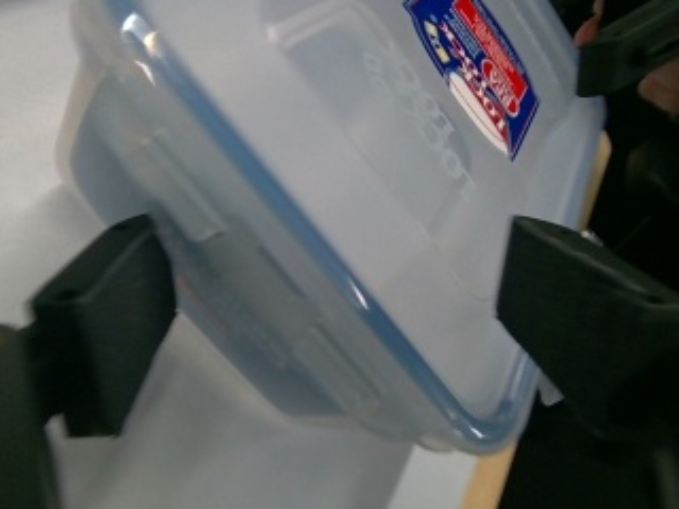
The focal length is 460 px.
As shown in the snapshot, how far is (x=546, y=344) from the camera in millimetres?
93

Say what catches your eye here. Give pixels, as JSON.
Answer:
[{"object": "box", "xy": [323, 191]}]

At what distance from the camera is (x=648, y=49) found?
0.181 m

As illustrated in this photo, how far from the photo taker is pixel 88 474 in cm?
10.5

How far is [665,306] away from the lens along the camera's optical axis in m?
0.073

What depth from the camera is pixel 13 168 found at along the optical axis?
12.2 centimetres

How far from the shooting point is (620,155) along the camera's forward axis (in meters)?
0.428

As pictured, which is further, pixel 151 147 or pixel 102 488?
pixel 102 488

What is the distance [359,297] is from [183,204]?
0.122ft

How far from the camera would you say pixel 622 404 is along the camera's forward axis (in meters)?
0.080

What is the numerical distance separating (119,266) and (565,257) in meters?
0.080

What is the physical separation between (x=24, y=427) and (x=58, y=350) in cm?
1.9

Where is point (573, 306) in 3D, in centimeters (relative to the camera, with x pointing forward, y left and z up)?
(8.6, -4.2, -0.9)

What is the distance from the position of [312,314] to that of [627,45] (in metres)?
0.166

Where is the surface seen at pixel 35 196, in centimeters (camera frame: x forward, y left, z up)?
(12.2, 8.6, 1.6)

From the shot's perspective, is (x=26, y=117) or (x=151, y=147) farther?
(x=26, y=117)

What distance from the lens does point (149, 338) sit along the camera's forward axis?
8.6 cm

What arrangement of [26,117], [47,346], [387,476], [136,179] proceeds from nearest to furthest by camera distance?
[47,346] → [136,179] → [26,117] → [387,476]
